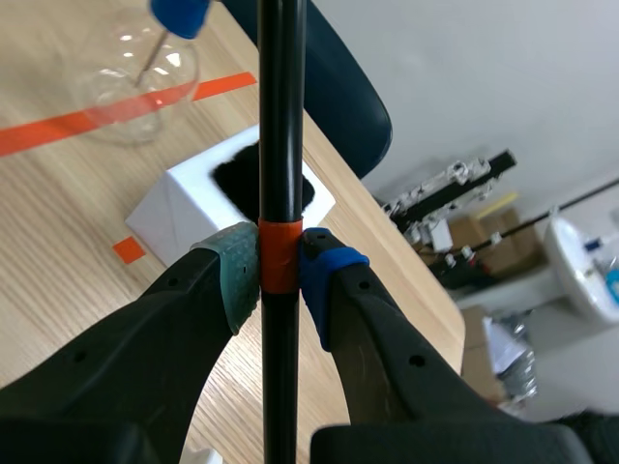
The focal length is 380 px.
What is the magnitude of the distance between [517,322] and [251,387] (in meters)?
2.408

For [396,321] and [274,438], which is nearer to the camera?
[396,321]

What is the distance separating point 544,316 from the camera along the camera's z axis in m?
2.265

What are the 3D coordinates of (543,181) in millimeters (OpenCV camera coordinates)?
(1230, -264, 2028)

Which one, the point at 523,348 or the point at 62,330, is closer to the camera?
the point at 62,330

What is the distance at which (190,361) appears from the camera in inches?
3.47

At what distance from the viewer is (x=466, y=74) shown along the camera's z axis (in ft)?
4.841

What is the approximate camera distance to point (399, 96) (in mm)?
1579

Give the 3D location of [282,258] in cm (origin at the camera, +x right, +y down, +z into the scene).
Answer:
(-1.0, 0.9, 11.7)

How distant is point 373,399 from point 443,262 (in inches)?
89.58

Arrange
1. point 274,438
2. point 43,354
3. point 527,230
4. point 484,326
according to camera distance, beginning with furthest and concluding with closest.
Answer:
point 527,230 → point 484,326 → point 43,354 → point 274,438

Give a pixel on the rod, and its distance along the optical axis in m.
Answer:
(281, 145), 0.108 m

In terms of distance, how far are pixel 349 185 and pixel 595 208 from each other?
2.249 meters

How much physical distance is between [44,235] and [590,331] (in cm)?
256.2

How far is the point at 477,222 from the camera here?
233.0 cm

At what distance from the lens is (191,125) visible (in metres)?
0.419

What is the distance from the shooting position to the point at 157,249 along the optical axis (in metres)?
0.312

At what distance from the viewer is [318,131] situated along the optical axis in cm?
60.8
